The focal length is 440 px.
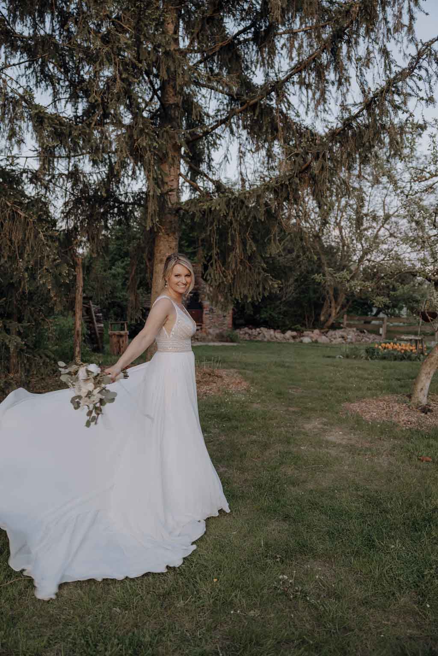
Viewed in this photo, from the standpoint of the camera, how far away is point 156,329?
3459mm

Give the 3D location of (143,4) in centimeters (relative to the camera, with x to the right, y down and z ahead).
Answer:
(-109, -464, 630)

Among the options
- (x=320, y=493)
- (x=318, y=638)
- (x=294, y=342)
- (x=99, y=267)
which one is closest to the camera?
(x=318, y=638)

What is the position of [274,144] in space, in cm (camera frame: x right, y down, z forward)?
(102, -337, 805)

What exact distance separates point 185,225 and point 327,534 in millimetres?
6366

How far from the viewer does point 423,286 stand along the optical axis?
877cm

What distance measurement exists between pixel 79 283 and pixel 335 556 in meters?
6.02

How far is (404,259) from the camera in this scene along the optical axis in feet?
26.2

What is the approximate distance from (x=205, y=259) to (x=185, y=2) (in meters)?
4.39

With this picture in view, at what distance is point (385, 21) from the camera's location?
6.46m

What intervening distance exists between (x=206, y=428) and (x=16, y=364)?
3.32 meters

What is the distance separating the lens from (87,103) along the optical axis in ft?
24.8

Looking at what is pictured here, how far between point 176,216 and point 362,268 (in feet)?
39.5

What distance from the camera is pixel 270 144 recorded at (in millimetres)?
8156

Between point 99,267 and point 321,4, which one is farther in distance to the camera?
point 99,267

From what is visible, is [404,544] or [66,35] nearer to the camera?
[404,544]

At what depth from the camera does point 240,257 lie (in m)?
7.81

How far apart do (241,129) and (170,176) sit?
1682 millimetres

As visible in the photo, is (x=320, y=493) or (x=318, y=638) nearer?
(x=318, y=638)

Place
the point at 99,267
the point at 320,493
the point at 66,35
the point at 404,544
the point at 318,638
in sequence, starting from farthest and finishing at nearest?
the point at 99,267
the point at 66,35
the point at 320,493
the point at 404,544
the point at 318,638

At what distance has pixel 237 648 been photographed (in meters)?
2.21

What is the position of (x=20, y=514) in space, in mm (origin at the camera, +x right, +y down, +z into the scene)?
(-1383, 1303, 3072)

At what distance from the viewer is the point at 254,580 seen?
2.72 m
